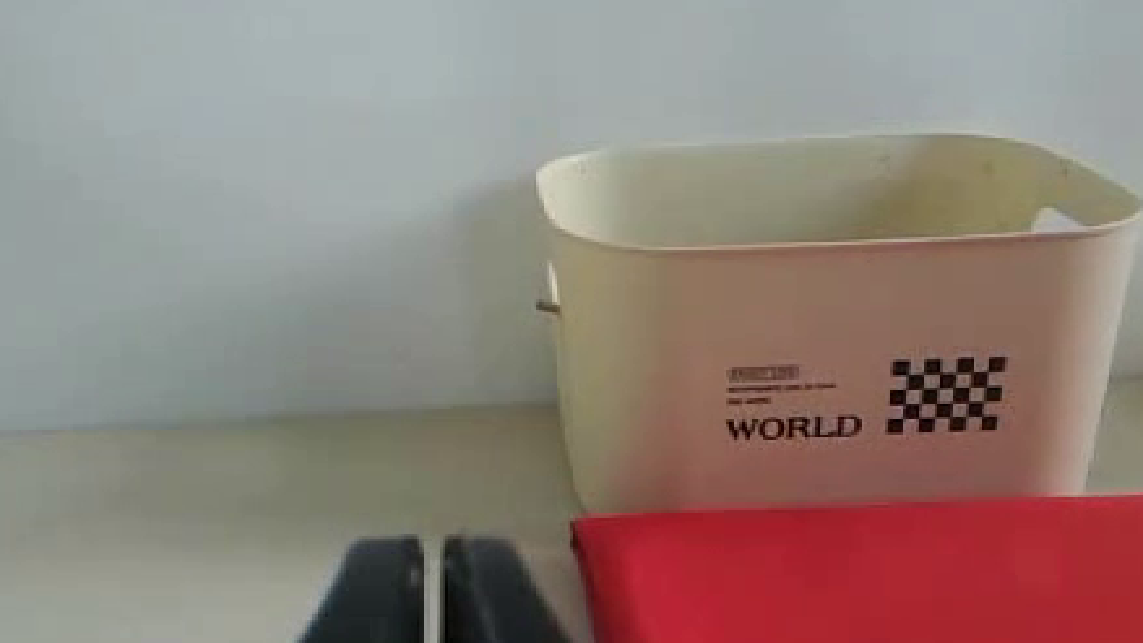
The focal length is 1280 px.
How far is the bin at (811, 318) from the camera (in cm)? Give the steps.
True span ≈ 23.6 cm
Opposite edges: (556, 331), (1121, 308)
Span in the image = sqrt((1121 - 556)^2 + (331 - 308)^2) = 565 px
Depth = focal length * true span / span in the image = 1280 * 23.6 / 565 = 53.5 cm
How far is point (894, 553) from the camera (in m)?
0.520
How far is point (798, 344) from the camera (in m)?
0.532
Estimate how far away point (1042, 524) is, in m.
0.533
